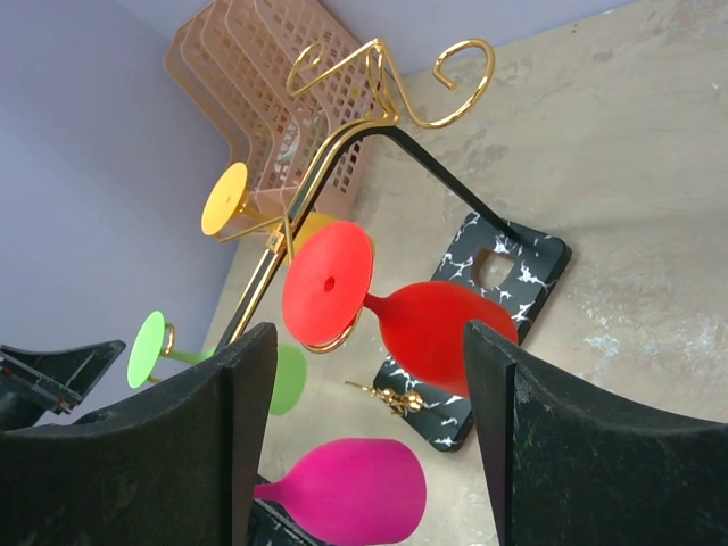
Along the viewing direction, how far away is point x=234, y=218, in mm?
Maybe 397 mm.
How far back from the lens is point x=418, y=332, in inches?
12.0 in, roughly.
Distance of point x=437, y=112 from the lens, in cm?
69.1 cm, roughly.
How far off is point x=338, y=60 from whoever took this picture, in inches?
Roughly 28.1 in.
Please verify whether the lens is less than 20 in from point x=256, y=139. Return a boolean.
false
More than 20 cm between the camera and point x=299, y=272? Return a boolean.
true
